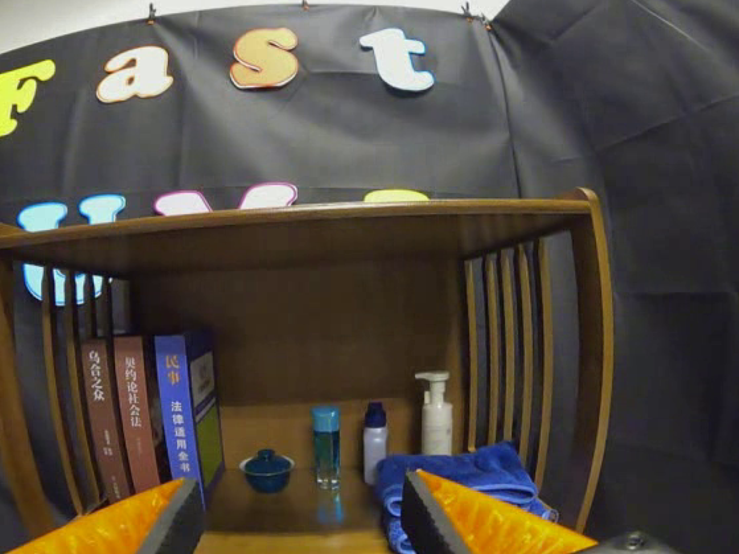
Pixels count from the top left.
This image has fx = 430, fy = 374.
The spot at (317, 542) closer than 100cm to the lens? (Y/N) Y
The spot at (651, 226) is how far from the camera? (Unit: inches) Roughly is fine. 33in
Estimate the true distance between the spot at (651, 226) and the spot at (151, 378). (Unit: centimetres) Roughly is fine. 102cm
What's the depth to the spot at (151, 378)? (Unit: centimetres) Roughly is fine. 46cm
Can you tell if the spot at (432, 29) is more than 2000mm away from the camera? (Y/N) N
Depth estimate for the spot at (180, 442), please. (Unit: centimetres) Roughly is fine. 45cm
